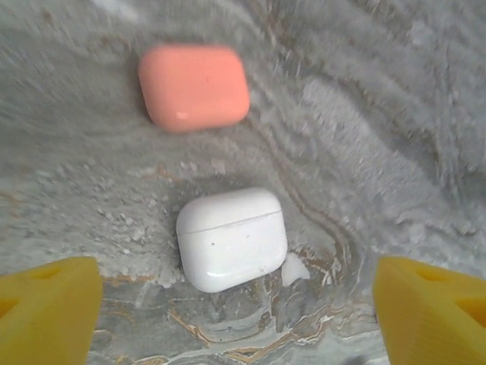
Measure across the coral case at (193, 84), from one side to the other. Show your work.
Real size ≈ 4.4 cm
Opposite edges: (188, 45), (200, 129)
Size in pixels = √((200 − 188)² + (129 − 45)²) = 85 px
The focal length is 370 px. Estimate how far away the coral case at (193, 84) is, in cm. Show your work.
Depth = focal length × real size ÷ size in pixels = 370 × 4.4 ÷ 85 = 19.2 cm
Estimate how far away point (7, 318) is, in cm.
6.2
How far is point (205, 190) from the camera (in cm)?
19.9
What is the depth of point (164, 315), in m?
0.171
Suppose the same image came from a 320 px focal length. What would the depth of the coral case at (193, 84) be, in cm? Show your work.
Depth = focal length × real size ÷ size in pixels = 320 × 4.4 ÷ 85 = 16.6 cm
